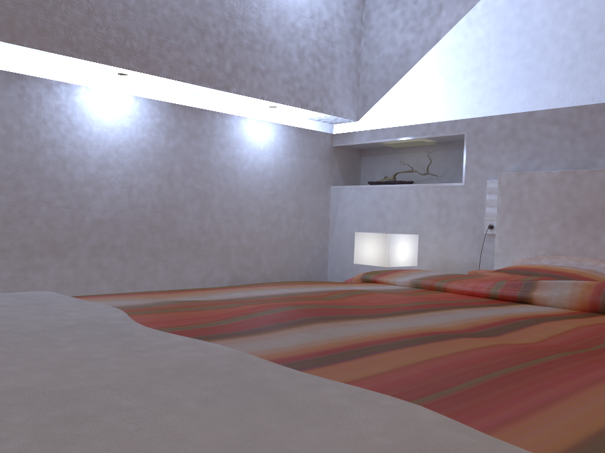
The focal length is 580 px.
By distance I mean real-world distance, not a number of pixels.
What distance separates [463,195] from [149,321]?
2.43 m

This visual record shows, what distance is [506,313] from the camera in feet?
4.81

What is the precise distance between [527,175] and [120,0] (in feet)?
6.88

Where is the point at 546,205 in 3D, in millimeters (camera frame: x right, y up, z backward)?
(1167, 98, -2777)

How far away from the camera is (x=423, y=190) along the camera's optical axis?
342 cm

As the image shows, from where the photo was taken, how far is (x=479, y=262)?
124 inches

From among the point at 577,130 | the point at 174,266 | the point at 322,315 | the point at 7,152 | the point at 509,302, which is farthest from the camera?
the point at 174,266

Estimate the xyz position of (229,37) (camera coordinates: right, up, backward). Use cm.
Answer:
(-38, 100, -309)

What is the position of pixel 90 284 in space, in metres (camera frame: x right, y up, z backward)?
(-1.04, -0.28, -2.84)

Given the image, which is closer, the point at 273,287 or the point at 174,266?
the point at 273,287

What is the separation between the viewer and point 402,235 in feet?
9.83

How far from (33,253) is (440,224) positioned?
213cm

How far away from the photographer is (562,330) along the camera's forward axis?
4.11ft

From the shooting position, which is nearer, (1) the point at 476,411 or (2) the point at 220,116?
(1) the point at 476,411

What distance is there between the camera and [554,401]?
70cm

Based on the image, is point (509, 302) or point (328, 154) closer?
point (509, 302)

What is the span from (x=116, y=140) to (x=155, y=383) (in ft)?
8.02

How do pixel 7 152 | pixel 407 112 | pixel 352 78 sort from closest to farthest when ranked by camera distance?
pixel 7 152, pixel 407 112, pixel 352 78

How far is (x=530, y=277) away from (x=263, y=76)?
74.6 inches

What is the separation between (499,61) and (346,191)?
1257 mm

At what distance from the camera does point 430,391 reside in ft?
2.38

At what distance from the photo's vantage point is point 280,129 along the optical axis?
3.64m

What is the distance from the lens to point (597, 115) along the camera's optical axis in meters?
2.72
